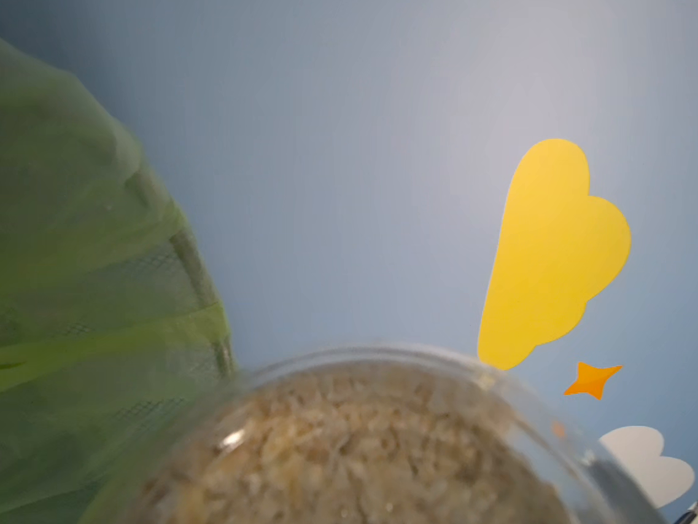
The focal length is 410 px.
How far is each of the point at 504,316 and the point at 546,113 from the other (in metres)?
0.19

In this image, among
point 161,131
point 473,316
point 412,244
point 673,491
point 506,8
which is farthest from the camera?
point 673,491

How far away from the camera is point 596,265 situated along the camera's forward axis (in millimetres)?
389

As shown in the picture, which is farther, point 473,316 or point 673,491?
point 673,491

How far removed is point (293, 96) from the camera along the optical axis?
0.32m

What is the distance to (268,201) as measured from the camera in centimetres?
35.9

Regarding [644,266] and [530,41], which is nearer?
[530,41]

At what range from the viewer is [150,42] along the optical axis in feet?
0.98

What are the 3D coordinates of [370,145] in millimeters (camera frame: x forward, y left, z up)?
(333, -18, 82)

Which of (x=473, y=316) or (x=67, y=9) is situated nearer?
(x=67, y=9)

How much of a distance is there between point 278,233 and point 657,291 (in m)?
0.38

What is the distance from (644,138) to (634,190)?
0.04 metres

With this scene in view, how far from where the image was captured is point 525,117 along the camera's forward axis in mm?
323

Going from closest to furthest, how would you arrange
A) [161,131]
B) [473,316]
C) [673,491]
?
1. [161,131]
2. [473,316]
3. [673,491]

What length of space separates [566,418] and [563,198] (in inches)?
11.76

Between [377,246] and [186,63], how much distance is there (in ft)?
0.63

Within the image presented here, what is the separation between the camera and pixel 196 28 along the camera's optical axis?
0.970 ft

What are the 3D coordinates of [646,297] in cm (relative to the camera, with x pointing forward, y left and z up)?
(40.7, -30.3, -3.5)

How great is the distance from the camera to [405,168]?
0.34 metres

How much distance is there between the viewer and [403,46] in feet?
0.98

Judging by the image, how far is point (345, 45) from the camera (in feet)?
0.98

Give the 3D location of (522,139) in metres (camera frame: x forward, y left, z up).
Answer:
(0.331, -0.137, 0.087)

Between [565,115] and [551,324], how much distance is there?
0.20 metres
